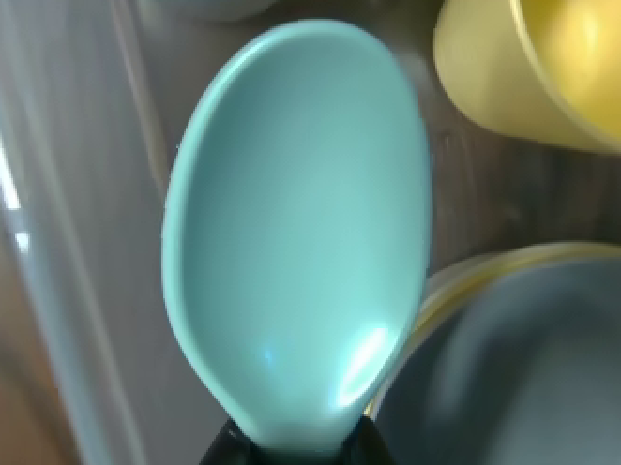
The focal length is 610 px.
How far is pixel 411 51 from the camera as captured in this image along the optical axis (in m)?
0.203

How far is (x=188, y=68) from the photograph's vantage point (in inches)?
7.84

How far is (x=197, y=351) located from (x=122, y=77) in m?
0.146

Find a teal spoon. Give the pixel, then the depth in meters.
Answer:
(299,291), 0.077 meters

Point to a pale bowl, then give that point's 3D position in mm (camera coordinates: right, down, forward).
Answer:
(599,415), at (93, 59, 196)

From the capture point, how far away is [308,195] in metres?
0.077

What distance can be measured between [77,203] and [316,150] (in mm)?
149

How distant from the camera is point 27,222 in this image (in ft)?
0.663

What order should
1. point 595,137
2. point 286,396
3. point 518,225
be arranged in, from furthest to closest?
point 518,225 → point 595,137 → point 286,396

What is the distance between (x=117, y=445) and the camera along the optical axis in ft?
0.712

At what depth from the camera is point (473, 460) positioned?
7.81 inches

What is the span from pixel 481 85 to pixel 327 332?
0.106 m

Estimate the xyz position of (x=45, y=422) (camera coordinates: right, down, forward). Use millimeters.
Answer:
(-95, 68, 214)

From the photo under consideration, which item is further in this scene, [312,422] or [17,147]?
[17,147]

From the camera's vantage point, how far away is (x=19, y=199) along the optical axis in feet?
0.659

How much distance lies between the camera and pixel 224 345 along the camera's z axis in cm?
7.6

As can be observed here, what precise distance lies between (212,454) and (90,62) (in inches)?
6.09

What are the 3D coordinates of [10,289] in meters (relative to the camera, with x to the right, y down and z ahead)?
(-0.103, 0.020, 0.205)

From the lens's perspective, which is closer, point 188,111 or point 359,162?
point 359,162
